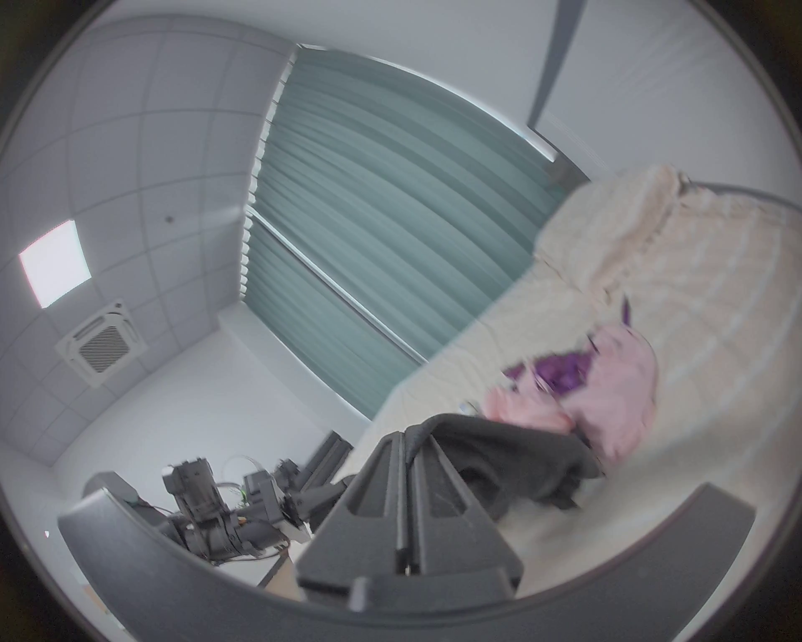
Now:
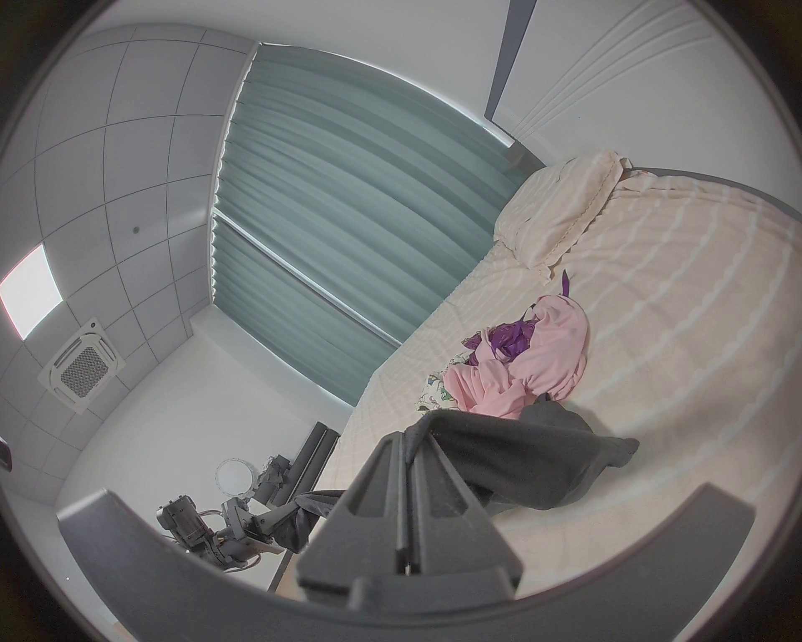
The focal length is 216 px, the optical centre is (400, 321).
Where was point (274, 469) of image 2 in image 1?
[282, 473]
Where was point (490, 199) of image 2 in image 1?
[529, 215]
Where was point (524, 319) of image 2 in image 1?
[579, 350]
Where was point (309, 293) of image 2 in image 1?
[336, 300]
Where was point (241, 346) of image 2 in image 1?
[264, 346]
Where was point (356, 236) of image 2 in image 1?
[389, 246]
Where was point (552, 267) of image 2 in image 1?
[608, 291]
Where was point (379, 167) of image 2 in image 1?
[416, 176]
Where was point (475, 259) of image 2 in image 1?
[511, 277]
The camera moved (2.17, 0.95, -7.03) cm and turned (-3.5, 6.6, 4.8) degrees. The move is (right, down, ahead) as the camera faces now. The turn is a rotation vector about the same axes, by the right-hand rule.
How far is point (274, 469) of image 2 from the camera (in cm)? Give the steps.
In image 1: (282, 473)
Lens distortion: too large to triangulate
Estimated depth ≈ 197.3 cm
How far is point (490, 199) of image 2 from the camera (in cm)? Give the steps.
In image 1: (529, 215)
Lens distortion: too large to triangulate
Estimated depth ≈ 126.0 cm
